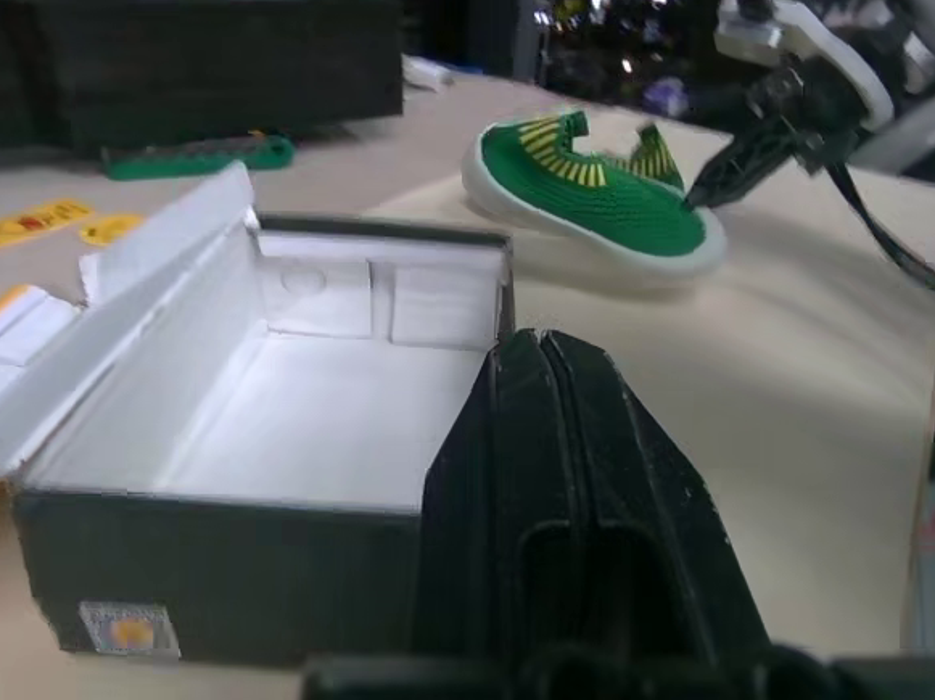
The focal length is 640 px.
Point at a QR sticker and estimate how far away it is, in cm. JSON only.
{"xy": [124, 628], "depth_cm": 17.4}
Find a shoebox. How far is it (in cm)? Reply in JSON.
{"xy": [214, 435], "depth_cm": 25.2}
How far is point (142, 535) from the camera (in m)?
0.16
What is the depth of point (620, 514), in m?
0.06
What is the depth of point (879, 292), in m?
0.41
